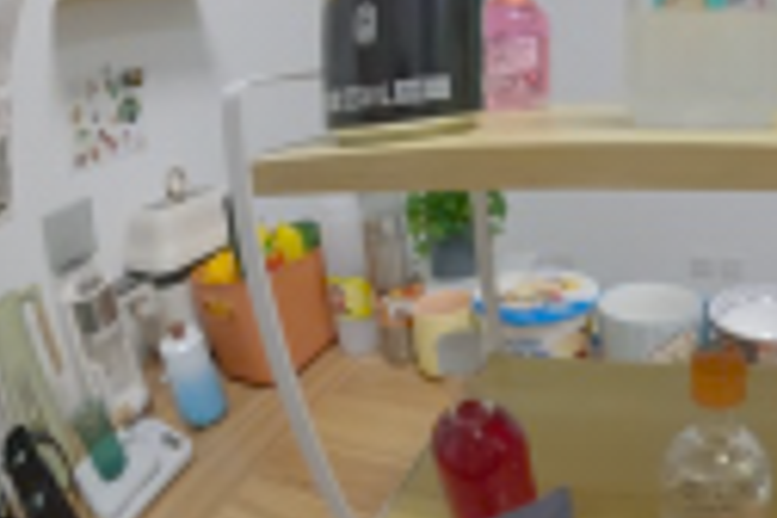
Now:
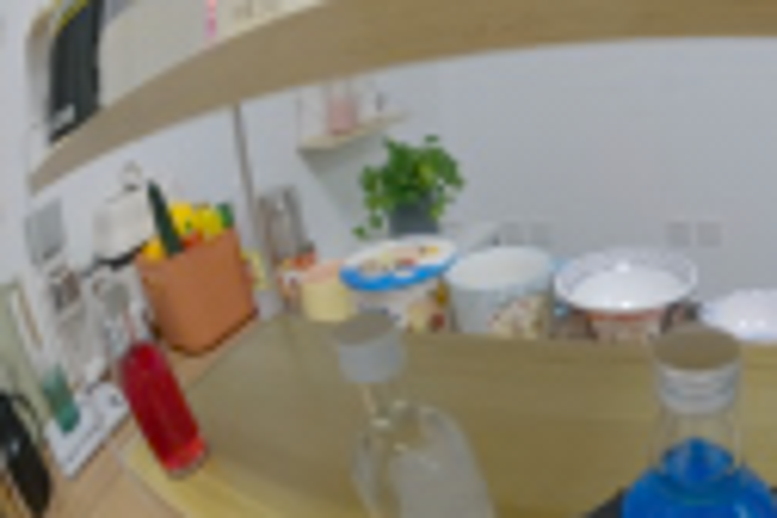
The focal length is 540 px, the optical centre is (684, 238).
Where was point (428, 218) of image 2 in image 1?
[475, 249]
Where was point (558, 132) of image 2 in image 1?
hidden
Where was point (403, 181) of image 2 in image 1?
[452, 210]
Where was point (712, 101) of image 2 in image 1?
hidden
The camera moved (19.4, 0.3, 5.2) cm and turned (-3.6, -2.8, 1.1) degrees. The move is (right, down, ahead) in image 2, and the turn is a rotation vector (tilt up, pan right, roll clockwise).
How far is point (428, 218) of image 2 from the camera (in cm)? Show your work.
In image 1: (475, 249)
Lens distortion: too large to triangulate
Estimated depth ≈ 130.3 cm
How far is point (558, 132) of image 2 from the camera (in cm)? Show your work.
In image 1: hidden, so can't triangulate
Estimated depth ≈ 194.1 cm
